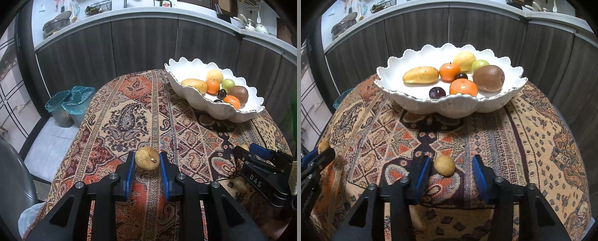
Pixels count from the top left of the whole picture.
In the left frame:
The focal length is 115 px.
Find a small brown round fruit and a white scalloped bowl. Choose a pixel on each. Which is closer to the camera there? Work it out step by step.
Small brown round fruit: at (147, 158), depth: about 10.7 cm
White scalloped bowl: at (195, 96), depth: about 17.4 cm
Depths: 10.7 < 17.4
Answer: small brown round fruit
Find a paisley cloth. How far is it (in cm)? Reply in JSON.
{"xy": [129, 115], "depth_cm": 21.5}
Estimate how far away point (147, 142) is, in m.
0.173
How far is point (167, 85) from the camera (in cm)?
30.7
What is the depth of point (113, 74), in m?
0.727
